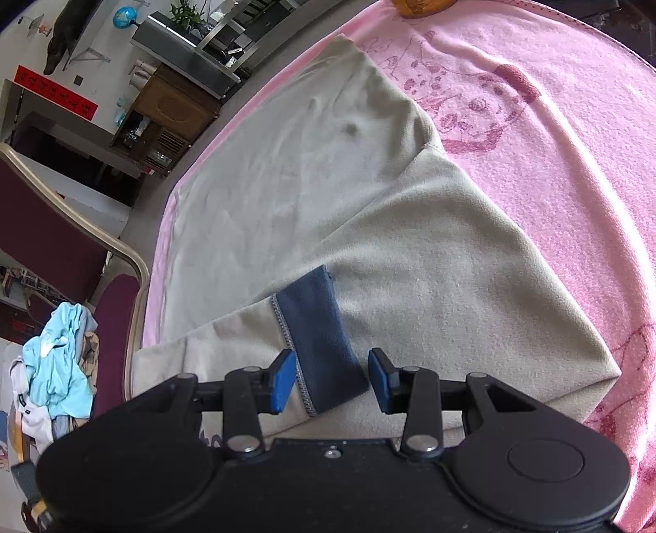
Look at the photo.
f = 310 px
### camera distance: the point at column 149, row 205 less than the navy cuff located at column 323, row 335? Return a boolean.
False

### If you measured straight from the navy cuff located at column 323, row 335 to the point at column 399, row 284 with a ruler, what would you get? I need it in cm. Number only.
5.5

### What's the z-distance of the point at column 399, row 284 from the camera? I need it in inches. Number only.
6.9

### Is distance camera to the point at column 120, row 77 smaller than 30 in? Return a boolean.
False

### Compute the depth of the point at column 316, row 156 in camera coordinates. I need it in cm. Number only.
27.2

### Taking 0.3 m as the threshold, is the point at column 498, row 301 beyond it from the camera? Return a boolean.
False

